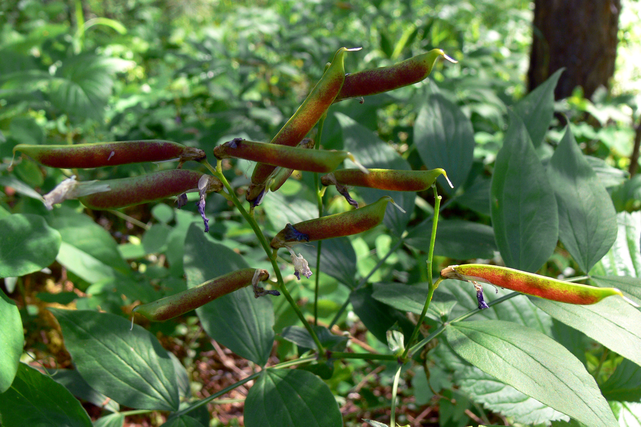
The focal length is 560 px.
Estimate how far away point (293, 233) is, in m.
0.147
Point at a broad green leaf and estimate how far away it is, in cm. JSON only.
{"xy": [522, 203], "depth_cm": 18.7}
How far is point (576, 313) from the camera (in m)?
0.164
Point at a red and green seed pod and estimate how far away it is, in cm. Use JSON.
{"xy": [110, 153], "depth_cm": 13.9}
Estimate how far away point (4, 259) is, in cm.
18.0
